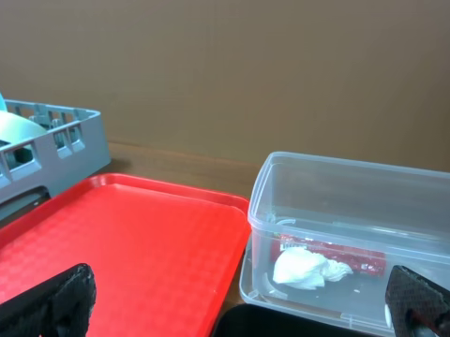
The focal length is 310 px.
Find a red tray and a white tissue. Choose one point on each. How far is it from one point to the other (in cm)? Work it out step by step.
Red tray: pixel (157, 233), depth ~ 40.5 cm
White tissue: pixel (303, 271), depth ~ 28.8 cm
Gap in the image plane ~ 17.1 cm
Depth gap = 40.5 - 28.8 = 11.7 cm
Straight-line distance = sqrt(gap in the image plane**2 + depth gap**2) = sqrt(17.1**2 + 11.7**2) = 20.7 cm
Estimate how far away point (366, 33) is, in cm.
50.1
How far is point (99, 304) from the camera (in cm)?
30.0
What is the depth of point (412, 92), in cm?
51.7
